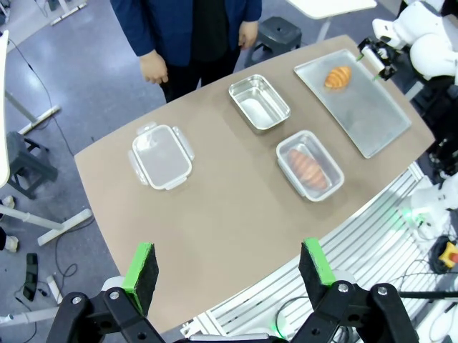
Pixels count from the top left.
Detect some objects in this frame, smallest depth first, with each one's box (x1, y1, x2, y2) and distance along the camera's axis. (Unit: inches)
1. clear plastic container: [128, 123, 194, 190]; 28.9 in
2. croissant: [288, 149, 328, 190]; 29.1 in
3. clear plastic container: [276, 130, 344, 202]; 29.3 in
4. metal container: [229, 74, 291, 134]; 31.7 in
5. croissant: [324, 66, 351, 89]; 32.2 in
6. metal tray: [294, 49, 411, 159]; 32.4 in
7. gray plastic stool: [6, 131, 58, 199]; 50.0 in
8. gray plastic stool: [245, 16, 302, 67]; 61.4 in

